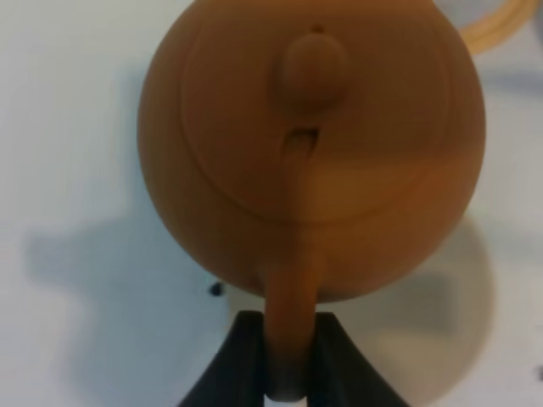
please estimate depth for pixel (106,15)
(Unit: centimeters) About 24.5 centimeters.
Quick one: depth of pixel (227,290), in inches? I'd estimate 9.0 inches.
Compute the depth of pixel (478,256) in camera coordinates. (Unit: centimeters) I'd say 20.0 centimeters.
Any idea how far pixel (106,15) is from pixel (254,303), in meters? Estimated: 0.151 meters.
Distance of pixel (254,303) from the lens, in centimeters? Roughly 22.4 centimeters from the viewpoint.
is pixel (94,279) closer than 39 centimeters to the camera Yes
